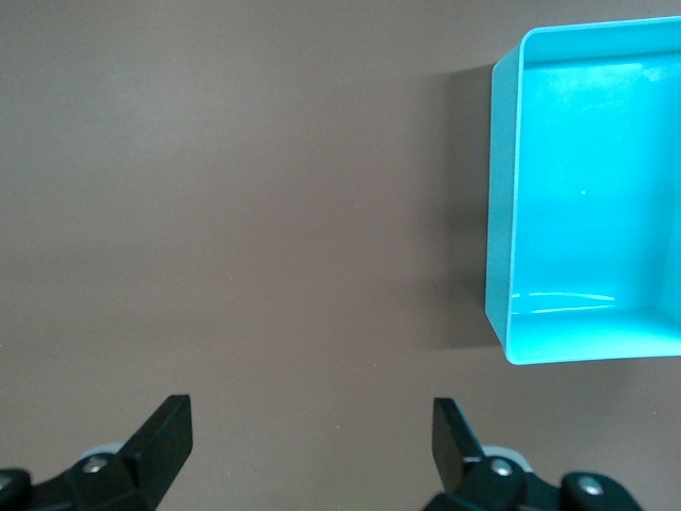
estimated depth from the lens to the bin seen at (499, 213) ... 0.450 m.
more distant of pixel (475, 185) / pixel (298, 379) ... Pixel (298, 379).
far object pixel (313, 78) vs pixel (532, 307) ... Pixel (532, 307).
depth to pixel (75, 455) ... 0.595 m.
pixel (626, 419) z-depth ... 0.568 m.
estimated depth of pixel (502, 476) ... 0.100 m.
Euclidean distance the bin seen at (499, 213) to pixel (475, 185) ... 0.051 m.
